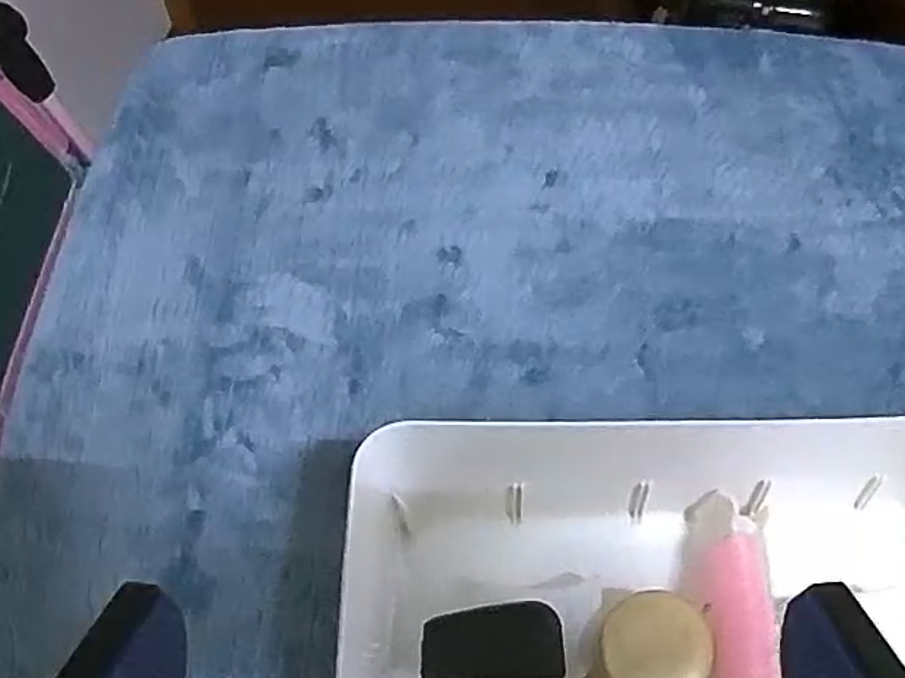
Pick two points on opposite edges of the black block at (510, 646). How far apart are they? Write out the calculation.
Actual size ≈ 5.9 cm
Edges: (421, 646), (563, 646)
Apparent size = 563 - 421 = 142 px
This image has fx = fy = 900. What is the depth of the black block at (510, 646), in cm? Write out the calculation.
Distance = focal length · actual size / apparent size = 900 · 5.9 / 142 = 37.4 cm
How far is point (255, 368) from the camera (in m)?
0.482
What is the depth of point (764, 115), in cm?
58.5
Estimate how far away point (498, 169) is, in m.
0.559
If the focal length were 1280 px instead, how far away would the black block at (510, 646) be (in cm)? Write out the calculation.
Distance = focal length · actual size / apparent size = 1280 · 5.9 / 142 = 53.2 cm
